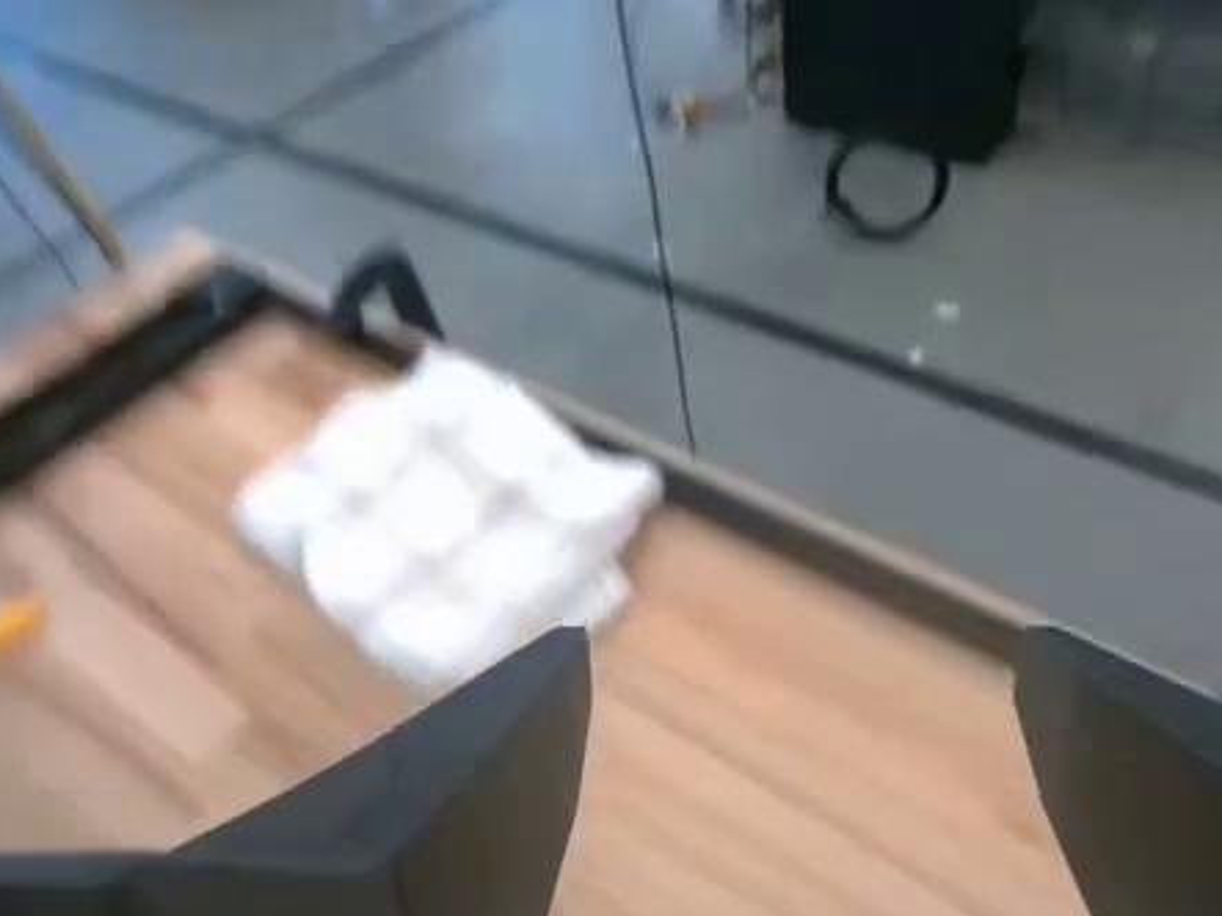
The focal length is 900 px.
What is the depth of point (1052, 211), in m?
2.230
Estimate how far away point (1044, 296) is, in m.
2.029
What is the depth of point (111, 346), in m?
0.729
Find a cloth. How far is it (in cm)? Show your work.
Position in the image: (448, 522)
Edge pixels: (351, 631), (553, 420)
Span in pixels = √((553 − 351)² + (631 − 420)²) = 292 px
Physical span ≈ 19.5 cm
Distance = focal length × physical span ÷ span in pixels = 900 × 19.5 ÷ 292 = 60.1 cm
